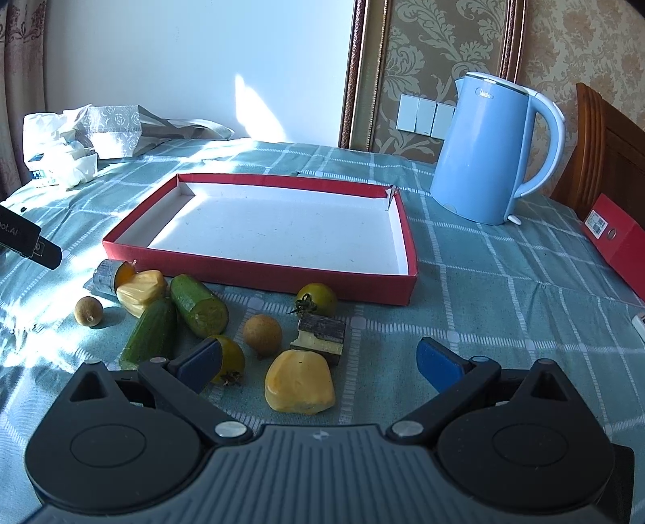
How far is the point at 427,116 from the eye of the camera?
2.042 ft

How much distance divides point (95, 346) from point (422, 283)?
0.32 metres

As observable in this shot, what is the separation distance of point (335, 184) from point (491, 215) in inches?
10.15

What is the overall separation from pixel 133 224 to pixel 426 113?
0.65 meters

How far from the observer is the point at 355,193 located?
401mm

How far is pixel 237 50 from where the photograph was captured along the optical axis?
644mm

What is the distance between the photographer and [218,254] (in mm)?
305

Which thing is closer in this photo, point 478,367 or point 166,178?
point 478,367

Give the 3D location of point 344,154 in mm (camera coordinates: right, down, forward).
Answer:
(51, -245, 617)

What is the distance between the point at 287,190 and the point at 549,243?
1.468ft

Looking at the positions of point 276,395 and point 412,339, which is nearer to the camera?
point 276,395

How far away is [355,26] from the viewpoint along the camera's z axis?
508 millimetres

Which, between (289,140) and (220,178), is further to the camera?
(289,140)

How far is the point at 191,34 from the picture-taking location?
24.12 inches

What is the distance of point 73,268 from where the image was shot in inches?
10.50

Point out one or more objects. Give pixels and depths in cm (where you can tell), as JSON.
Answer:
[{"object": "red tray", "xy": [258, 274], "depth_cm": 25.4}, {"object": "small tomato", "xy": [229, 360]}]

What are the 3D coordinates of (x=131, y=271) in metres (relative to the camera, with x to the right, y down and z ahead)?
(-0.177, 0.002, 0.243)

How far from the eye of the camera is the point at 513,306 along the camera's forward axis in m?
0.28
